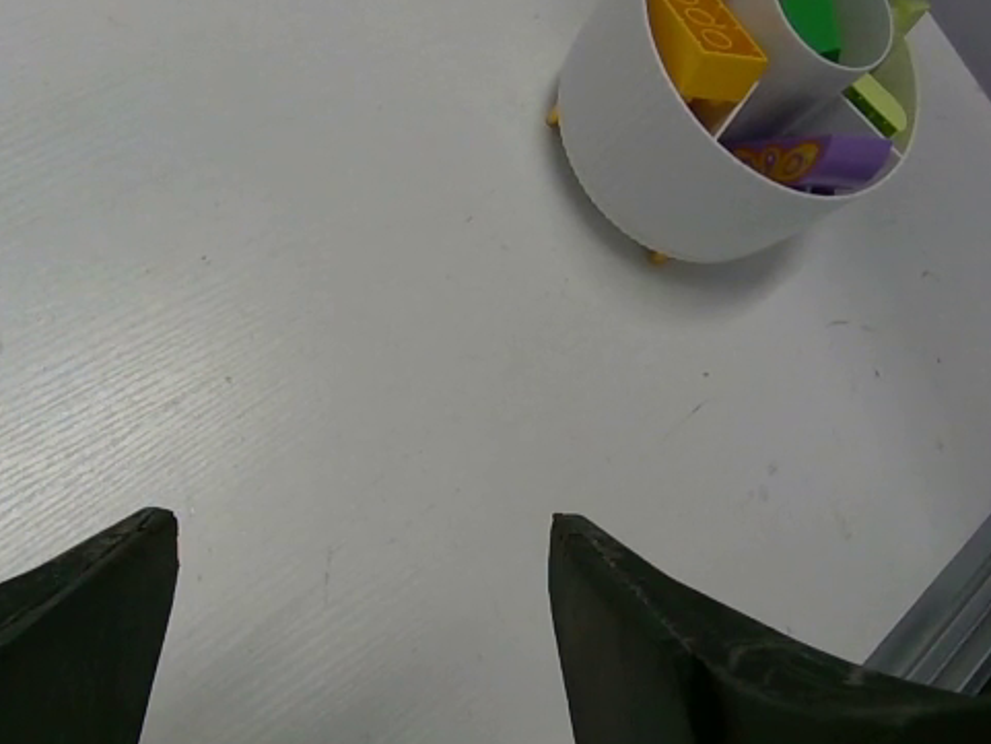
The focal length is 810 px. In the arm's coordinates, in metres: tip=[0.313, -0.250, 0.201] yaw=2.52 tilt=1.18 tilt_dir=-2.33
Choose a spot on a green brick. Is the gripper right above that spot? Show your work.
Green brick: pixel (808, 7)
Spot straight below the gripper: (223, 596)
Error right in the picture ≈ 0.213 m
Error up in the picture ≈ 0.242 m
Picture right, in the arm's axes = (cos(yaw), sin(yaw)) = (cos(2.52), sin(2.52)) = (-0.813, 0.582)
Picture up, in the arm's axes = (-sin(yaw), cos(yaw)) = (-0.582, -0.813)
Move = error right × picture right + error up × picture up = 0.213 × (-0.813, 0.582) + 0.242 × (-0.582, -0.813) = (-0.314, -0.073) m
Goal = tip + move = (0.313, -0.250) + (-0.314, -0.073) = (-0.001, -0.323) m
Length of the move = √((-0.314)² + (-0.073)²) = 0.322 m
Lined up (within 0.02 m)? 0.322 ≥ 0.02, so no
